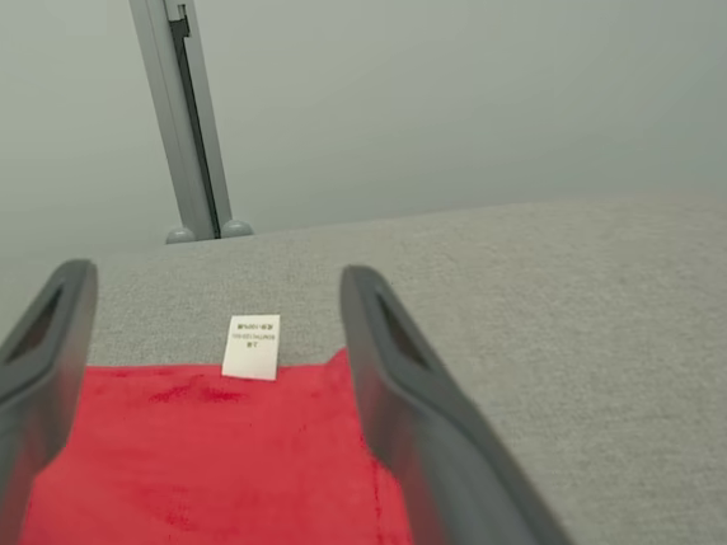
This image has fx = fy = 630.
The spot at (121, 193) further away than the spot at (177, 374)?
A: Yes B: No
A: Yes
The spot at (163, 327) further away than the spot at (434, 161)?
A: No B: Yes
A: No
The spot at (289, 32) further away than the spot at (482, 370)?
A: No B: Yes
B: Yes
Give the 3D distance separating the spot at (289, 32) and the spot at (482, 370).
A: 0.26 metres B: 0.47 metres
B: 0.47 metres
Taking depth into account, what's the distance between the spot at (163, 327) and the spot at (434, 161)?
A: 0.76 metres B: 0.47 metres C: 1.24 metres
B: 0.47 metres
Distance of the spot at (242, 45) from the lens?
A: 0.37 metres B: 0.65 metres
B: 0.65 metres
